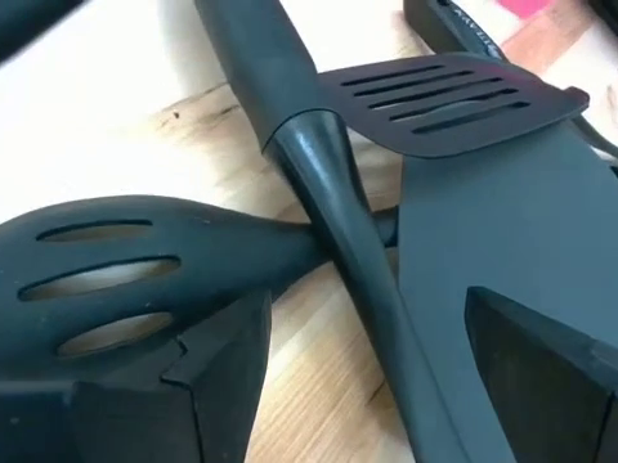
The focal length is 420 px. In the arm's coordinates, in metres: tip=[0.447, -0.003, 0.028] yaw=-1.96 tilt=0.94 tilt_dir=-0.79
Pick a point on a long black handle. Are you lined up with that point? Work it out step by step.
Long black handle: pixel (340, 232)
Spot straight below the gripper: (314, 339)
Error right in the image ≈ -0.006 m (measured parallel to the ground, though from here the point appears right of the landing spot)
Error up in the image ≈ 0.023 m
Image right, in the arm's axes = (cos(yaw), sin(yaw)) = (cos(-1.96), sin(-1.96)) = (-0.379, -0.925)
Image up, in the arm's axes = (-sin(yaw), cos(yaw)) = (0.925, -0.379)
Move = error right × image right + error up × image up = -0.006 × (-0.379, -0.925) + 0.023 × (0.925, -0.379) = (0.024, -0.003) m
Target = tip + move = (0.447, -0.003) + (0.024, -0.003) = (0.471, -0.006) m
Length of the move = √(0.024² + (-0.003)²) = 0.024 m
Lined up (within 0.02 m)? 0.024 ≥ 0.02, so no
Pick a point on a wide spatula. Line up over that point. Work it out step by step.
Wide spatula: pixel (527, 245)
Spot straight below the gripper: (314, 339)
Error right in the image ≈ 0.066 m
Error up in the image ≈ 0.032 m
Image right, in the arm's axes = (cos(yaw), sin(yaw)) = (cos(-1.96), sin(-1.96)) = (-0.379, -0.925)
Image up, in the arm's axes = (-sin(yaw), cos(yaw)) = (0.925, -0.379)
Move = error right × image right + error up × image up = 0.066 × (-0.379, -0.925) + 0.032 × (0.925, -0.379) = (0.005, -0.073) m
Target = tip + move = (0.447, -0.003) + (0.005, -0.073) = (0.452, -0.076) m
Length of the move = √(0.005² + (-0.073)²) = 0.073 m
Already lined up (within 0.02 m)? 0.073 ≥ 0.02, so no
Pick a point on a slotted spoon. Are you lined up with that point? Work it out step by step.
Slotted spoon: pixel (90, 269)
Spot straight below the gripper: (314, 339)
Error right in the image ≈ -0.069 m
Error up in the image ≈ 0.006 m
Image right, in the arm's axes = (cos(yaw), sin(yaw)) = (cos(-1.96), sin(-1.96)) = (-0.379, -0.925)
Image up, in the arm's axes = (-sin(yaw), cos(yaw)) = (0.925, -0.379)
Move = error right × image right + error up × image up = -0.069 × (-0.379, -0.925) + 0.006 × (0.925, -0.379) = (0.032, 0.062) m
Target = tip + move = (0.447, -0.003) + (0.032, 0.062) = (0.479, 0.059) m
Length of the move = √(0.032² + 0.062²) = 0.070 m
Lined up (within 0.02 m)? 0.070 ≥ 0.02, so no
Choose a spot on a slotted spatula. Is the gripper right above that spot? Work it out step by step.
Slotted spatula: pixel (449, 104)
Spot straight below the gripper: (314, 339)
Error right in the image ≈ 0.029 m
Error up in the image ≈ 0.077 m
Image right, in the arm's axes = (cos(yaw), sin(yaw)) = (cos(-1.96), sin(-1.96)) = (-0.379, -0.925)
Image up, in the arm's axes = (-sin(yaw), cos(yaw)) = (0.925, -0.379)
Move = error right × image right + error up × image up = 0.029 × (-0.379, -0.925) + 0.077 × (0.925, -0.379) = (0.060, -0.056) m
Target = tip + move = (0.447, -0.003) + (0.060, -0.056) = (0.507, -0.059) m
Length of the move = √(0.060² + (-0.056)²) = 0.082 m
Lined up (within 0.02 m)? 0.082 ≥ 0.02, so no
